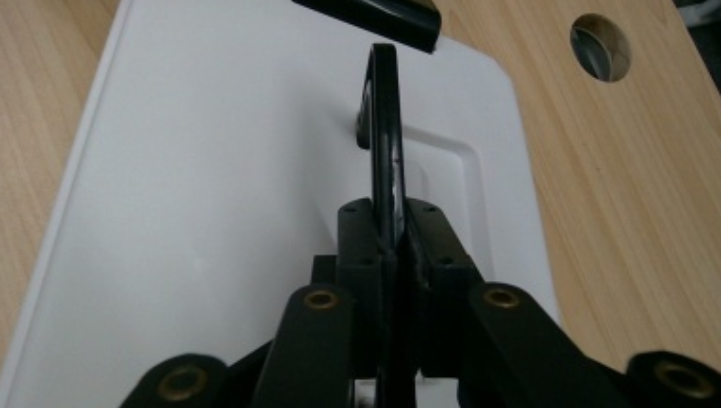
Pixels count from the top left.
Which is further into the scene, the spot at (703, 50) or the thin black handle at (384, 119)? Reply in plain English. That's the spot at (703, 50).
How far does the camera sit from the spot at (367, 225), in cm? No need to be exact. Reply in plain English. Maybe 10 centimeters.
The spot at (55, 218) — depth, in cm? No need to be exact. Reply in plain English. It's 15 centimeters away.
